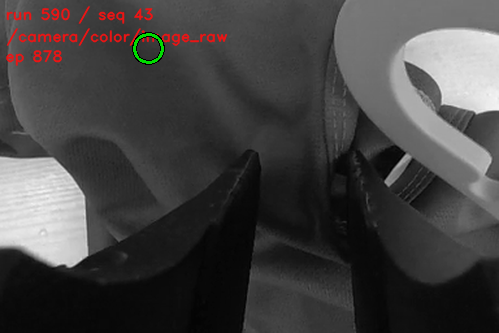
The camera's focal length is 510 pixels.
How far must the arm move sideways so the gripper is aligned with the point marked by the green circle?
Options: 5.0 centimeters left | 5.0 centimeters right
5.0 centimeters left

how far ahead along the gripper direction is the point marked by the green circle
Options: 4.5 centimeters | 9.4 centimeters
4.5 centimeters

